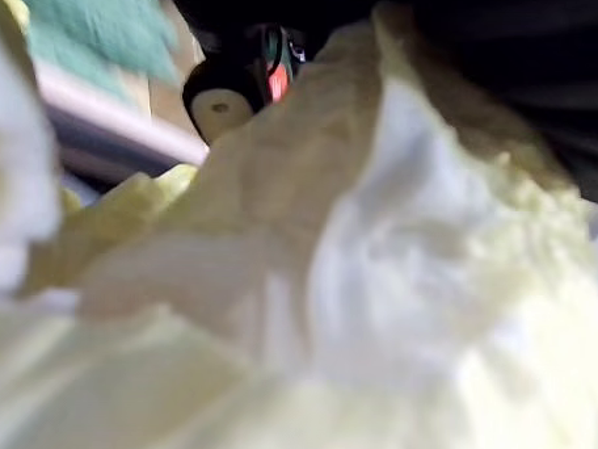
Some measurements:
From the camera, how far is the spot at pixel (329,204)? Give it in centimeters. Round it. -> I'd estimate 6 cm.
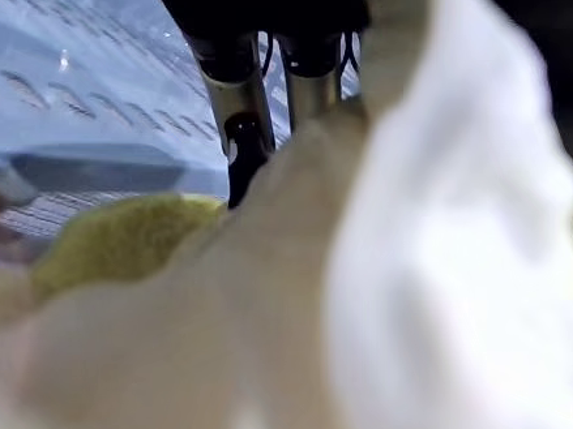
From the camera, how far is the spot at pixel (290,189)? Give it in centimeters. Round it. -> I'd estimate 7 cm.
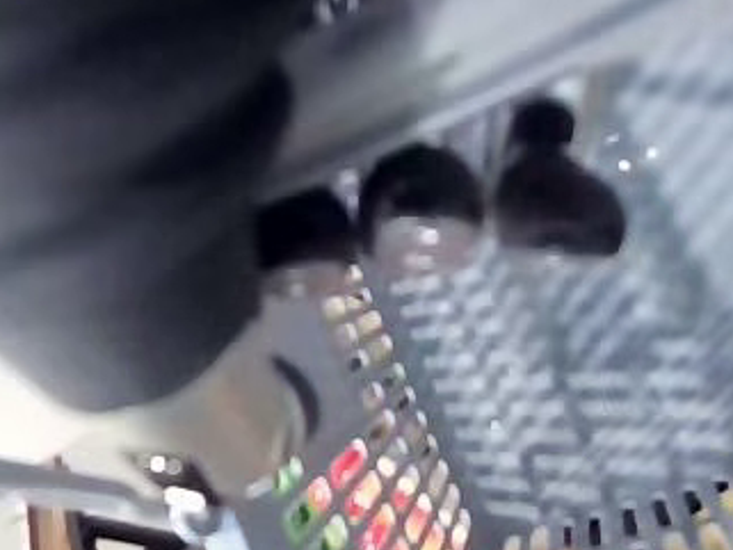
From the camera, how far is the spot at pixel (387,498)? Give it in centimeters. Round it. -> I'd estimate 29 cm.
